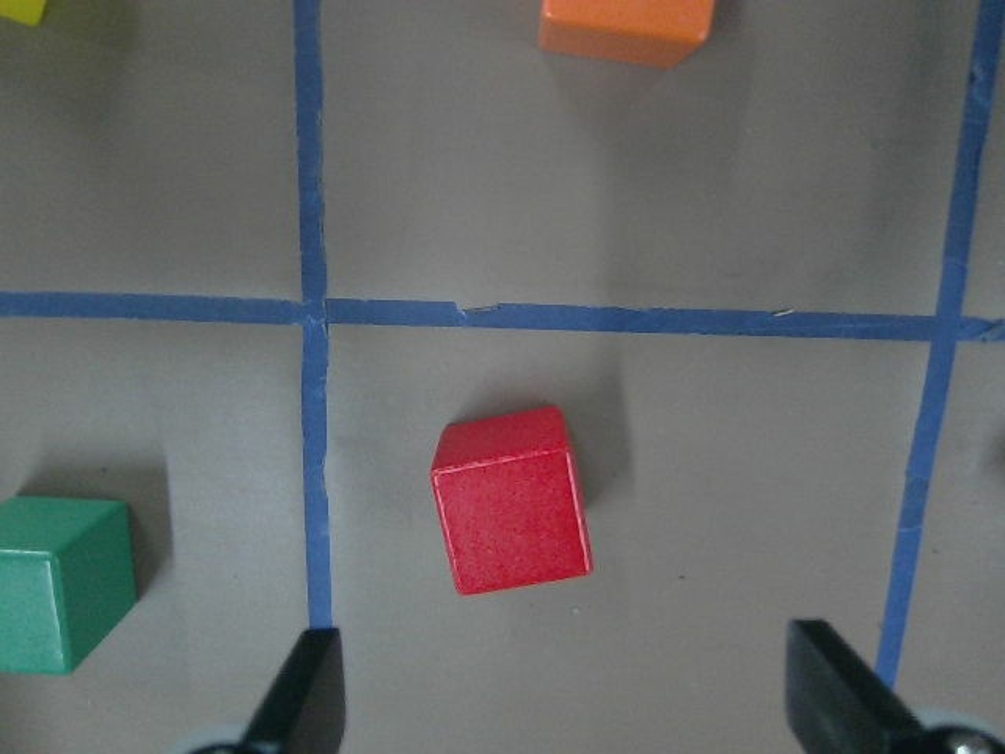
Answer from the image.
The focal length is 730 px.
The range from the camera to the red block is 0.248 metres.
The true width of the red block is 0.048 metres.
